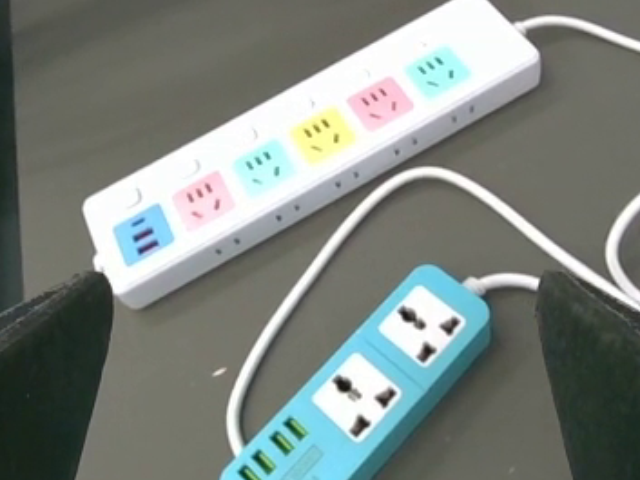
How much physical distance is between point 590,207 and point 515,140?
6.4 cm

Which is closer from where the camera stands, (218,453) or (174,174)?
(218,453)

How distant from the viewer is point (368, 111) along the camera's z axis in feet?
1.452

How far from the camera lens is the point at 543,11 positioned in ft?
1.587

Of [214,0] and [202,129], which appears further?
[214,0]

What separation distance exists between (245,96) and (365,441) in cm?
26.9

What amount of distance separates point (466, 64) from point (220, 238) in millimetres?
189

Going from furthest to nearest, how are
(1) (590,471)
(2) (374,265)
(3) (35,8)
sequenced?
1. (3) (35,8)
2. (2) (374,265)
3. (1) (590,471)

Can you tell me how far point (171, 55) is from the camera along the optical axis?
0.549 metres

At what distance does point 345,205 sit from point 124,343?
0.160m

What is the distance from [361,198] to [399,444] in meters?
0.155

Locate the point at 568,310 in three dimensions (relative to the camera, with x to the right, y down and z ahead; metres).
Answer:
(0.047, 0.013, 0.133)

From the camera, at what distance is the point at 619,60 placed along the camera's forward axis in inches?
17.76

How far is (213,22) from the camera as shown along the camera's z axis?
1.821 feet

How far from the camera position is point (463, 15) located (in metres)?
0.461

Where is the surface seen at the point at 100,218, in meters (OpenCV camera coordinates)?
(-0.139, -0.014, 0.453)

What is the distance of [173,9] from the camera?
1.881 ft

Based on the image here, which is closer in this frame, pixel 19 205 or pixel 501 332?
pixel 501 332

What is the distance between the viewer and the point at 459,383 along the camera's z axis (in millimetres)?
383

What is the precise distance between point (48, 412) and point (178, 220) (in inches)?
12.84

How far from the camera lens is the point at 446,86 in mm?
438

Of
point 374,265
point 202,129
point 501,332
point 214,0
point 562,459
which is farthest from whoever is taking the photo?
point 214,0

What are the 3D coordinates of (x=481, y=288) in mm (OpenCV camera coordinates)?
(90, 27, 394)
